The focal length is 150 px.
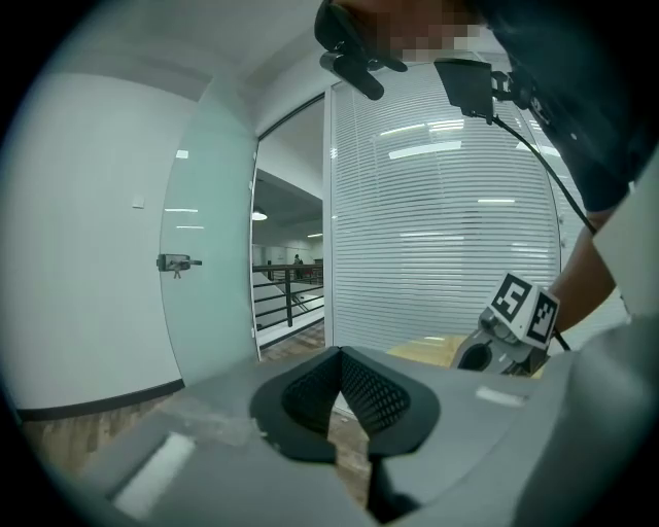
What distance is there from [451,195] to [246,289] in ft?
5.274

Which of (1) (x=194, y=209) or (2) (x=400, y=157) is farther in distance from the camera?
(1) (x=194, y=209)

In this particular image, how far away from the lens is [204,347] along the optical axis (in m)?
0.757

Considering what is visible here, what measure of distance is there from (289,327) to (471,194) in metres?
2.414

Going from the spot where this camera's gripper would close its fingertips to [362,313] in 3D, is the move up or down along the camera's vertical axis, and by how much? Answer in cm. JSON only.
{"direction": "down", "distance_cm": 19.4}

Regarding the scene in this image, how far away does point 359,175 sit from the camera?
29.80 inches

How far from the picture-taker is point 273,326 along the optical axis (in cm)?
208.4

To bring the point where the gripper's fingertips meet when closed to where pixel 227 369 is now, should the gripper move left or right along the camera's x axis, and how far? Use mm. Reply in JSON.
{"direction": "left", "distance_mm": 779}

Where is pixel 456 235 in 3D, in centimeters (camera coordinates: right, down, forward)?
(52.3, -12.8, 55.2)

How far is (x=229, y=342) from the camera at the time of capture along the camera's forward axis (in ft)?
3.200

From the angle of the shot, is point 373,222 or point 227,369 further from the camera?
point 227,369

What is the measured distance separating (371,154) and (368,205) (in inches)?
11.58

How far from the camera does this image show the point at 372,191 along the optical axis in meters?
0.730

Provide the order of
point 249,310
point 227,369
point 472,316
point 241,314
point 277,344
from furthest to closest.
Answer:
point 277,344
point 249,310
point 241,314
point 227,369
point 472,316

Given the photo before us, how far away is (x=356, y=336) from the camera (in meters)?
0.787

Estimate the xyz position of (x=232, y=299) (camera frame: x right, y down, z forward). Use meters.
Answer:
(-0.789, 0.264, 1.079)

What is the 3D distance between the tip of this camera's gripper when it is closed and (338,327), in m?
0.786

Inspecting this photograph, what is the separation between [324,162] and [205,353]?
142.7 cm

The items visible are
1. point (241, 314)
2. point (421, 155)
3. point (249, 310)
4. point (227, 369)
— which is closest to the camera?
point (421, 155)

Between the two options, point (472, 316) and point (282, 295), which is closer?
point (472, 316)

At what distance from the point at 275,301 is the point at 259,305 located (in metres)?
0.251

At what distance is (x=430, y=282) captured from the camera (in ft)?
2.011

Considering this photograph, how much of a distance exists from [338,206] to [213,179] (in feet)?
2.999

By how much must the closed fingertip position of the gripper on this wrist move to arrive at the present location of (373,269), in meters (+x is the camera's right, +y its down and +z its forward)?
(0.188, -0.035, 0.632)

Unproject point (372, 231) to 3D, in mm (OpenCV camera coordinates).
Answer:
(192, -168, 738)

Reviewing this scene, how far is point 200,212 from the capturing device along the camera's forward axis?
0.814 metres

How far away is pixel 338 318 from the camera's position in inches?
32.87
